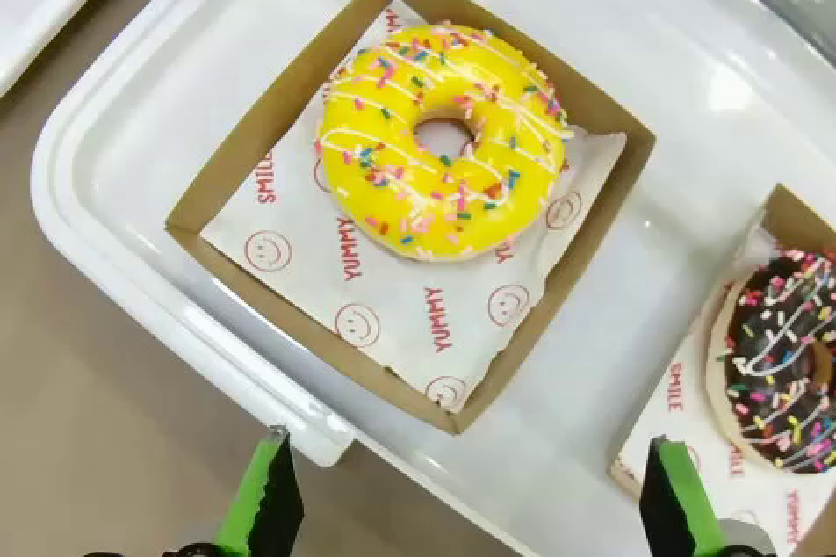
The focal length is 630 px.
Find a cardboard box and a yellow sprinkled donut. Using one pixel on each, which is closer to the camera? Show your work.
Cardboard box: pixel (589, 106), depth ≈ 24.2 cm
Yellow sprinkled donut: pixel (425, 206), depth ≈ 22.0 cm
Compare the depths: 22.0 < 24.2
Answer: yellow sprinkled donut
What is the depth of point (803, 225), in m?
0.24
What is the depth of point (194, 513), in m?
0.23
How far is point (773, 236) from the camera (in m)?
0.25
